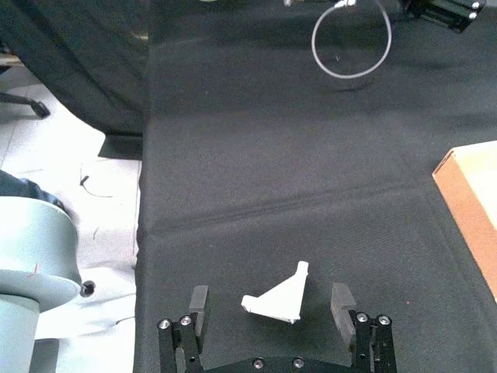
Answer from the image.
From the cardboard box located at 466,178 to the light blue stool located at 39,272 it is 357mm.
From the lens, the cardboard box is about 237mm away.
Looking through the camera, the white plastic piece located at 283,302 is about 207mm away.
